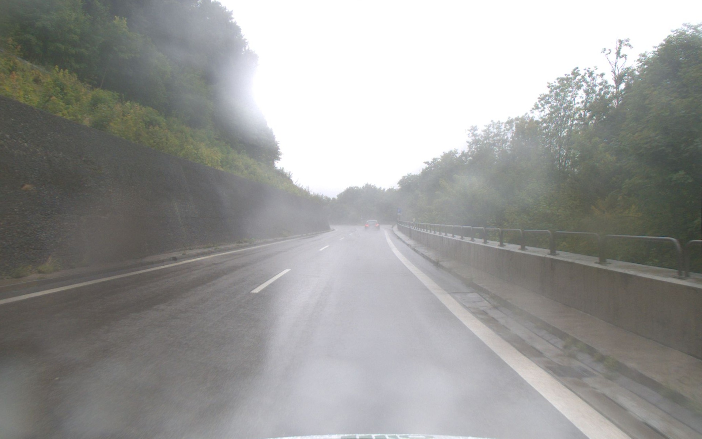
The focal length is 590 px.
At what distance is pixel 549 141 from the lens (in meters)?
64.9

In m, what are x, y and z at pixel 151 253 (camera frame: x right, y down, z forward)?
(-7.61, 1.32, 21.87)

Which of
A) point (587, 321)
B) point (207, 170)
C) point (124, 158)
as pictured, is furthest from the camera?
point (207, 170)

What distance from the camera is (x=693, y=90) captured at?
51.4 ft

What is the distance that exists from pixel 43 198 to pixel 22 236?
1629mm

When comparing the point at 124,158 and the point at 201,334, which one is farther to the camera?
the point at 124,158

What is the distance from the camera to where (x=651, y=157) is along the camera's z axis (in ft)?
50.5

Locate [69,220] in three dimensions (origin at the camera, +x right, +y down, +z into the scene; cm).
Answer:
(-812, 13, 1668)

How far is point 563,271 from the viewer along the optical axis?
9.64 metres

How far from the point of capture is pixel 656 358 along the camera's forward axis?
5902mm

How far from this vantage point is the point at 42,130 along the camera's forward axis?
55.3 feet

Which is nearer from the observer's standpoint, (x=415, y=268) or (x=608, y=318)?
(x=608, y=318)

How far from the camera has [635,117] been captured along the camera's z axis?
1931 centimetres

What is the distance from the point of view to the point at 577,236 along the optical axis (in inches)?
848

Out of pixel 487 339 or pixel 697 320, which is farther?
pixel 487 339

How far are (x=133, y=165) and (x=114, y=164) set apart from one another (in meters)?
1.79

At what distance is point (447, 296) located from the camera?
1180 centimetres

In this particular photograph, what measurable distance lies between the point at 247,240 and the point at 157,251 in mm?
15371

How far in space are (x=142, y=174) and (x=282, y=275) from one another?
1023cm

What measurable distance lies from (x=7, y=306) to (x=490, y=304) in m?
8.66

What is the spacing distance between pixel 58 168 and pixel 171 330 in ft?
36.3

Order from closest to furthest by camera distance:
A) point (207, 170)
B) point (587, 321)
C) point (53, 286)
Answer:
1. point (587, 321)
2. point (53, 286)
3. point (207, 170)

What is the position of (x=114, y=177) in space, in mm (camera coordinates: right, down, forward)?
(-8611, -1308, 20954)
